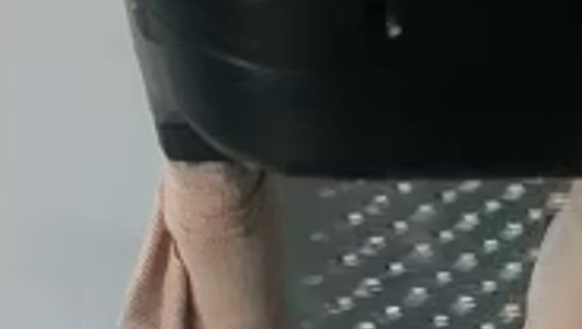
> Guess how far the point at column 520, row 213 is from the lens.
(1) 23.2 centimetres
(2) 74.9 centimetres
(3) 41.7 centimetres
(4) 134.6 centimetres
3
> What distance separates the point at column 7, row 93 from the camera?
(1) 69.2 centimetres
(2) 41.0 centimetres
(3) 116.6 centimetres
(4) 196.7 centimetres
2
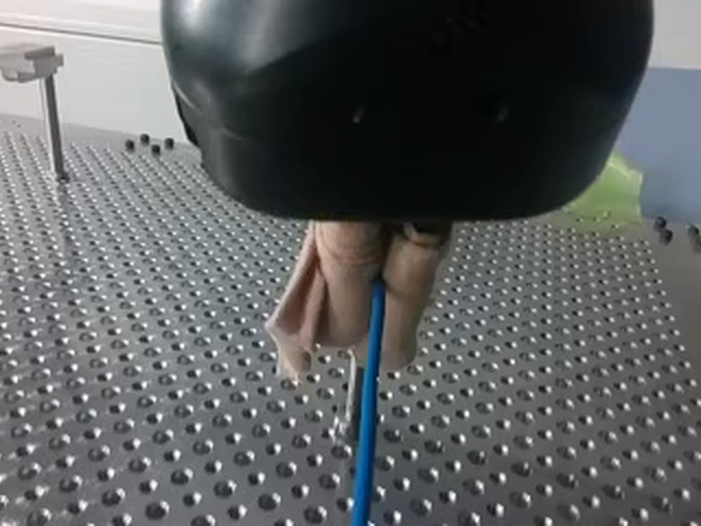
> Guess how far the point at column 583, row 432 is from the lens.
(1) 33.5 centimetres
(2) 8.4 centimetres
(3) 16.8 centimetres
1
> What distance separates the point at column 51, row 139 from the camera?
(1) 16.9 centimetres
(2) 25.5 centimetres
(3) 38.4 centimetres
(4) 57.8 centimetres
4
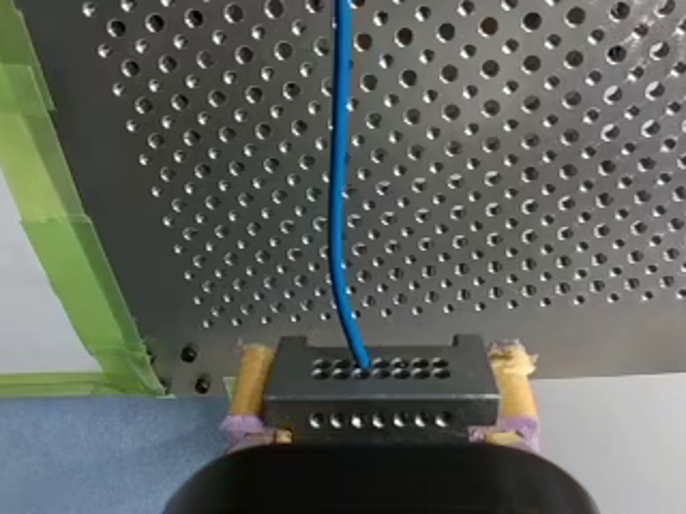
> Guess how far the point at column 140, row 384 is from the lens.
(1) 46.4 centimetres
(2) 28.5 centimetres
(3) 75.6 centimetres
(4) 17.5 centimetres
1
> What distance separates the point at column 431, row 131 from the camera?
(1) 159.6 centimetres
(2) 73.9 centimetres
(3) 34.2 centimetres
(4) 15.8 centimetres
3
